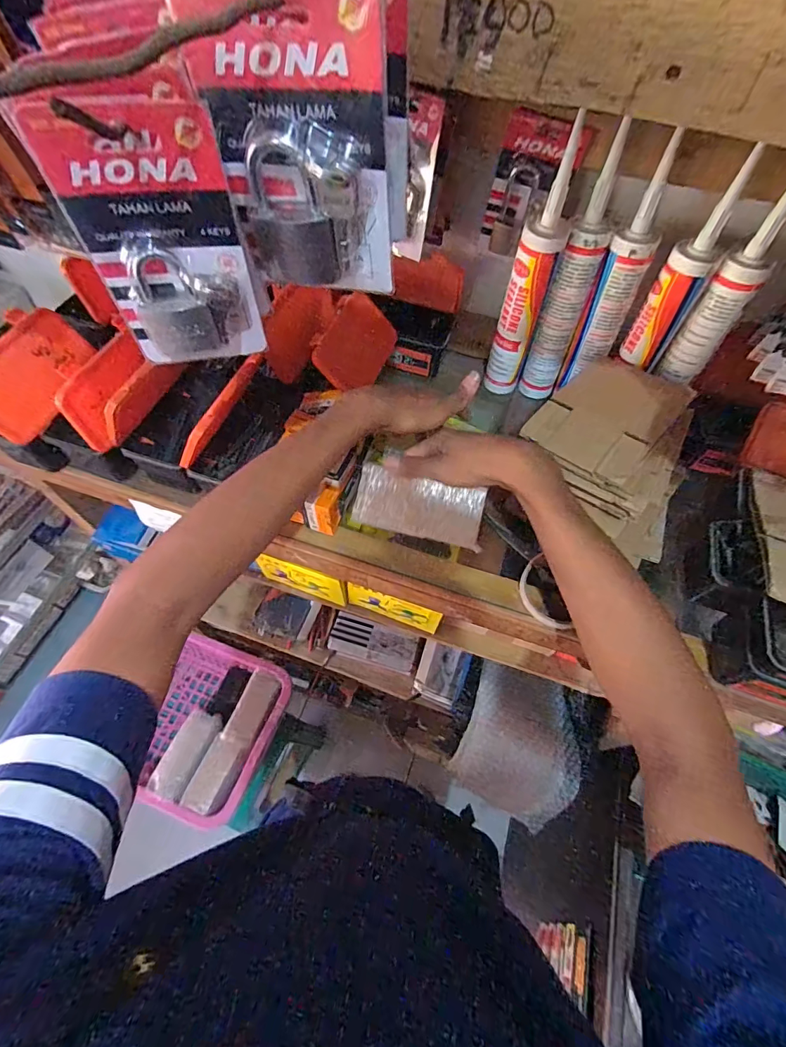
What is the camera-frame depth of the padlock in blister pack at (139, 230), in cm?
19.9
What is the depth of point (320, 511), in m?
0.474
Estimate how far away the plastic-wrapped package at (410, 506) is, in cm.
44.9
